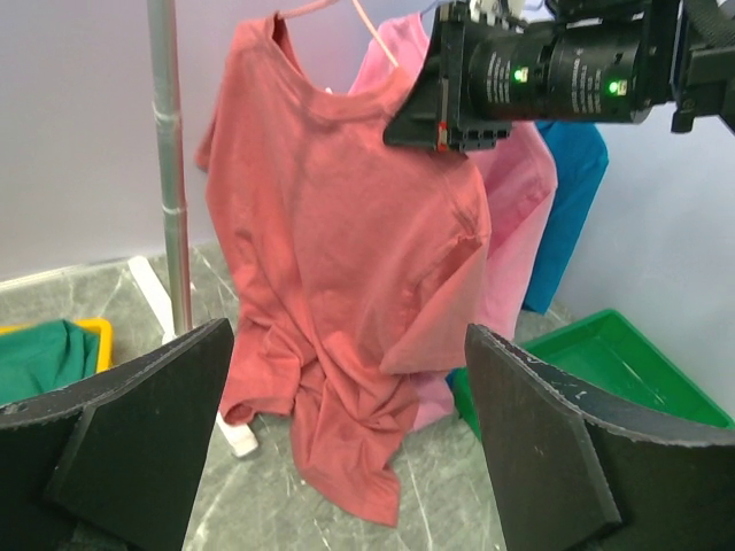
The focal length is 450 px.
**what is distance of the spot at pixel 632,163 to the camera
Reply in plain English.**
Depth: 28.4 inches.

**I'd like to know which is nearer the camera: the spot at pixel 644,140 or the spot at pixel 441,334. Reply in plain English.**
The spot at pixel 441,334 is nearer the lens.

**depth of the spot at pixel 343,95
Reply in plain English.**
Roughly 16.9 inches from the viewpoint.

